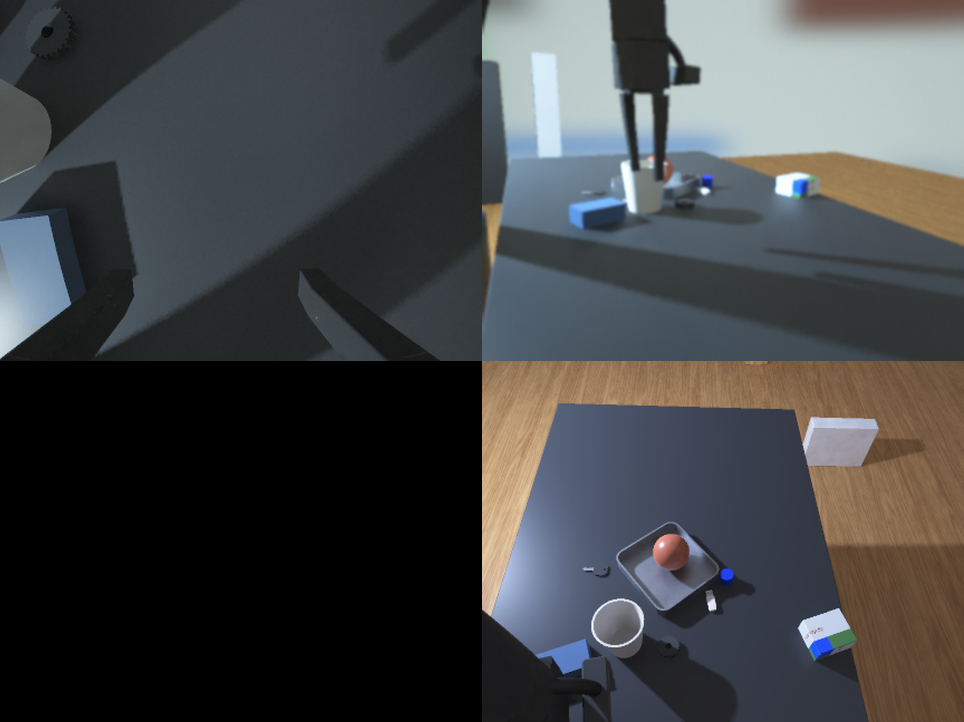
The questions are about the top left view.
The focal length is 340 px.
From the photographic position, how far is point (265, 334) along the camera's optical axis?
231 mm

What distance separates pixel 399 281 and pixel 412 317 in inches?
1.62

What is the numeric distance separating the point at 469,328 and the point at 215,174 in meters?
0.277

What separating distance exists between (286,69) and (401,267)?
169 millimetres

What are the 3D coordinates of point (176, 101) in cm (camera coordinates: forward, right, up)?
(20.9, -4.1, 5.0)

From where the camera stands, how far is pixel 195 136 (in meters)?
0.212

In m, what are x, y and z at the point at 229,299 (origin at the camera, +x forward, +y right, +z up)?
(0.226, -0.008, -0.083)

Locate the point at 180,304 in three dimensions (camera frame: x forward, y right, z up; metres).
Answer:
(0.224, -0.042, -0.087)

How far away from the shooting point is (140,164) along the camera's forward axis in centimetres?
21.1

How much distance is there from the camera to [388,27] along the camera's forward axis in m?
0.214

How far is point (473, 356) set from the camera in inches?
10.06

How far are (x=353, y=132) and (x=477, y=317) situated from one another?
0.223m

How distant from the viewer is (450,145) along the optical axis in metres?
0.227

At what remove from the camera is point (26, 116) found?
0.161 metres

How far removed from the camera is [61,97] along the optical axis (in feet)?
0.662

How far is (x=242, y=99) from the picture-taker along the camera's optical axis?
21.2 centimetres
